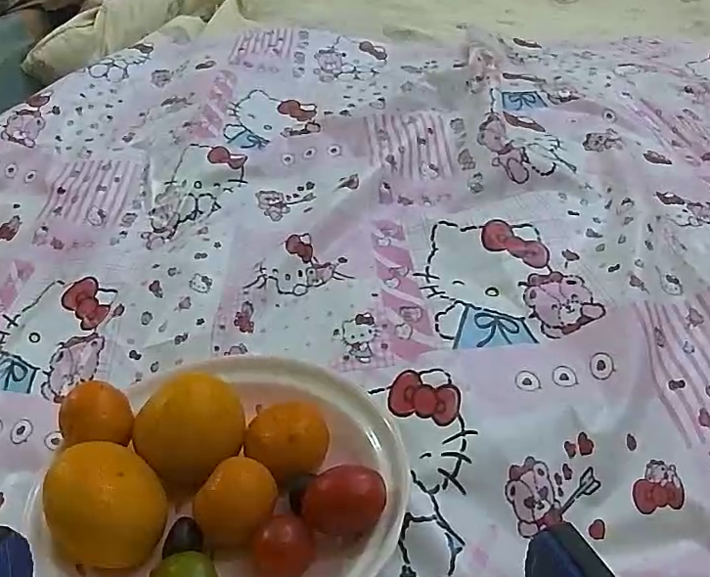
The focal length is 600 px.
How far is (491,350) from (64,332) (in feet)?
0.96

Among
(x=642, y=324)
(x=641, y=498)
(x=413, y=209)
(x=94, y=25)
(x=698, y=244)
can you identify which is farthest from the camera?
(x=94, y=25)

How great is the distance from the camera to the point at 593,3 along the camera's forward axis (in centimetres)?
98.4

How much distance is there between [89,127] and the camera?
24.86 inches

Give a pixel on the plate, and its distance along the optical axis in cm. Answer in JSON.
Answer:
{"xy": [371, 414], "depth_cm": 30.8}

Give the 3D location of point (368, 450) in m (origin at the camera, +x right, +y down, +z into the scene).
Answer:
(0.007, 0.081, 0.295)

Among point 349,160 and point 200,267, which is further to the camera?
point 349,160

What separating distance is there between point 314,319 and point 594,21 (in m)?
0.85

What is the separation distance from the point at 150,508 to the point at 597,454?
0.729ft

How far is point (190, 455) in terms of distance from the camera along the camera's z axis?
28.4 cm

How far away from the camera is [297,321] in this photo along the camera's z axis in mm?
393

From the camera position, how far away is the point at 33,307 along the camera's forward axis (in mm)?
420

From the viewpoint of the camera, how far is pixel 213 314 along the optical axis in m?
0.40

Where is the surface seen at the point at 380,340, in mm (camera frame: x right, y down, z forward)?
(16, 31, 366)

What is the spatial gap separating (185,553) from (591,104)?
0.57 meters

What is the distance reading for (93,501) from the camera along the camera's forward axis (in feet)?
0.79

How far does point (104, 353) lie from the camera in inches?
14.85

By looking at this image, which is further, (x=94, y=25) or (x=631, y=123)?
(x=94, y=25)
